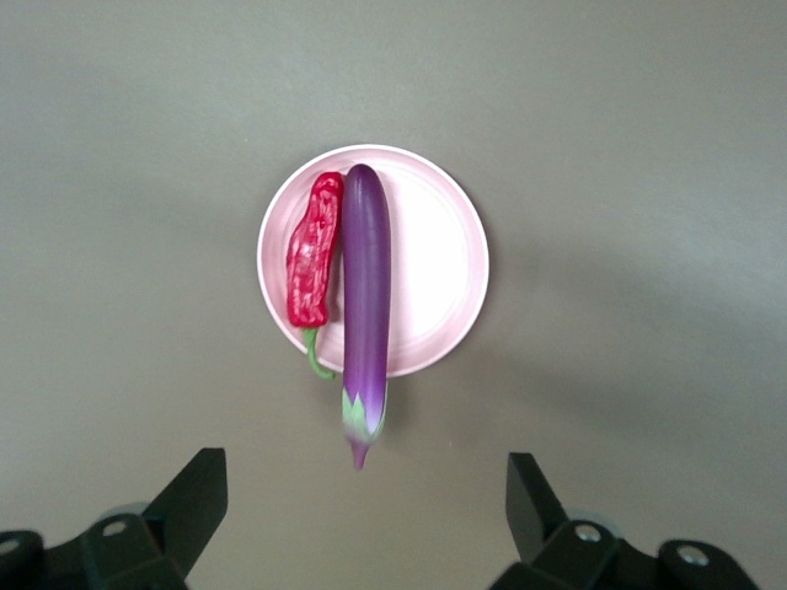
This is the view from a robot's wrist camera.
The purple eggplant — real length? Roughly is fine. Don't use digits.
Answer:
twenty-three centimetres
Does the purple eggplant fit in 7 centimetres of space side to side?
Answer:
yes
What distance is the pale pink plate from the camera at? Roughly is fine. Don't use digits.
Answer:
forty-one centimetres
